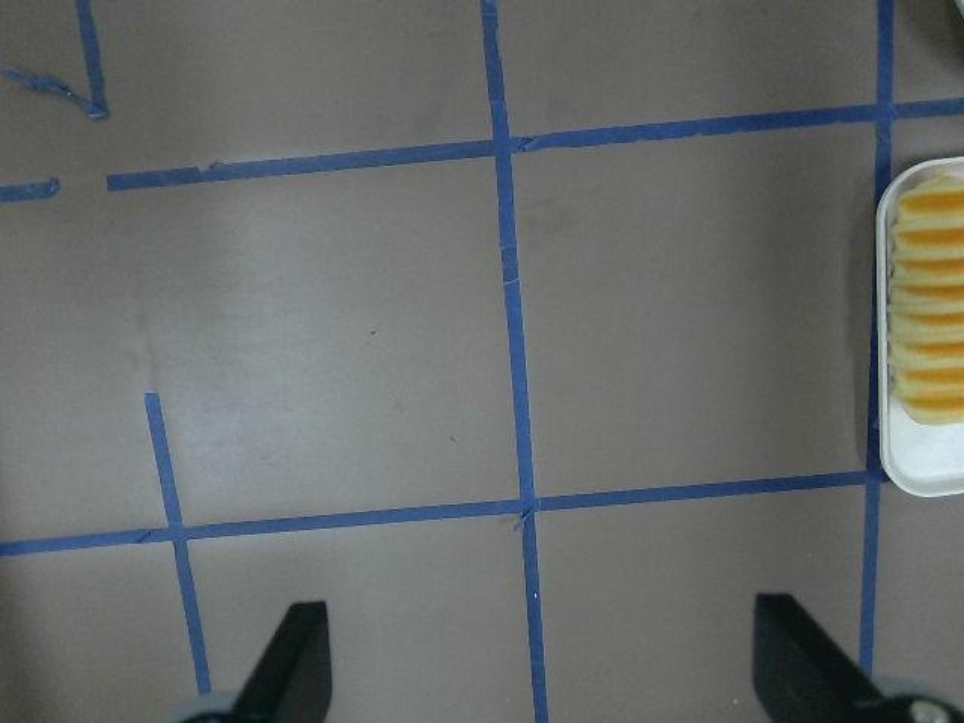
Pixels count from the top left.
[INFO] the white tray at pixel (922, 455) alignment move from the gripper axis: Right by 11.2 in and down by 1.6 in
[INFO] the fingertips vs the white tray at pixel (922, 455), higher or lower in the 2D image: Lower
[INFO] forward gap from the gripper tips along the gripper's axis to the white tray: 12.3 in
